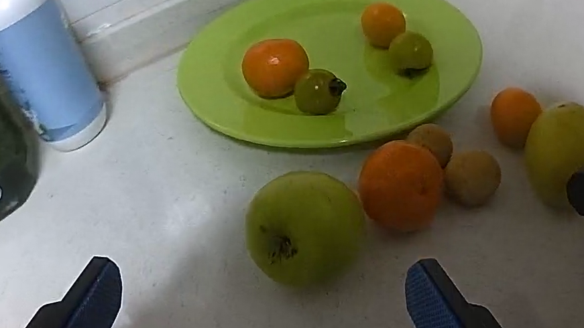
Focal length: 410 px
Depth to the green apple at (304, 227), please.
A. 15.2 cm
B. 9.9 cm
A
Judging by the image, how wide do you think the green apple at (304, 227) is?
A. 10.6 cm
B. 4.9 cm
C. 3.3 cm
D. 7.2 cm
B
